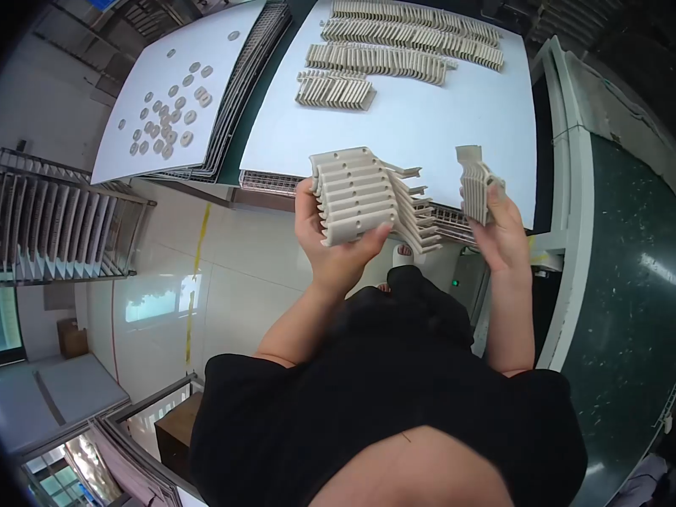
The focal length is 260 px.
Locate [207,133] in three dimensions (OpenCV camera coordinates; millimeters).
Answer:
(-287, -260, 470)

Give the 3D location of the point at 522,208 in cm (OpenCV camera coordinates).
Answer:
(34.8, -8.8, 39.7)

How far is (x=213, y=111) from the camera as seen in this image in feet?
1.539

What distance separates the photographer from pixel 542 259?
558mm

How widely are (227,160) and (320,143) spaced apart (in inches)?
10.85

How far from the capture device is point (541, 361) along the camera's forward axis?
43.1 cm

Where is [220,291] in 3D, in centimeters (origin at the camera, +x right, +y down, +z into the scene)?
(-79.6, 25.1, 160.8)

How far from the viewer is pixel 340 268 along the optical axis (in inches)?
8.86

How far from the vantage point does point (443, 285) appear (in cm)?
128.5

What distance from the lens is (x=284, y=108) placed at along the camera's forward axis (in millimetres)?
471

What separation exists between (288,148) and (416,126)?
0.250m

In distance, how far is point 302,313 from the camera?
0.953ft

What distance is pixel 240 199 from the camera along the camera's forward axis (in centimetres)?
154.0

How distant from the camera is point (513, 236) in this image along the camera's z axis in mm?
255
